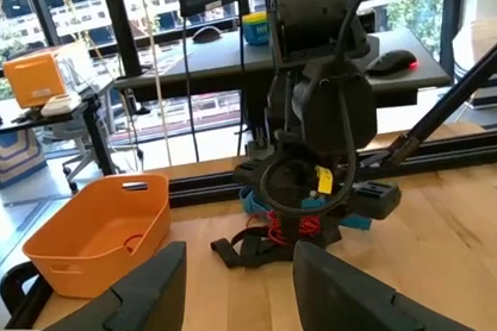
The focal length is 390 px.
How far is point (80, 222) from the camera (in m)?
0.582
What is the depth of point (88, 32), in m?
3.091
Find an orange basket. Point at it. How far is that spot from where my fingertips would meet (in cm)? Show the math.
Where the fingertips would meet: pixel (244, 256), depth ≈ 11.0 cm
Orange basket: pixel (103, 233), depth ≈ 61.1 cm
Ahead = object depth - fingertip depth = 61.1 - 11.0 = 50.1 cm
Right of the fingertips ≈ -17.7 cm
Down from the fingertips ≈ 5.1 cm
Straight-line distance = sqrt(ahead^2 + right^2 + down^2) = sqrt(50.1^2 + (-17.7)^2 + 5.1^2) = 53.4 cm
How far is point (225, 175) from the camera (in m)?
0.669
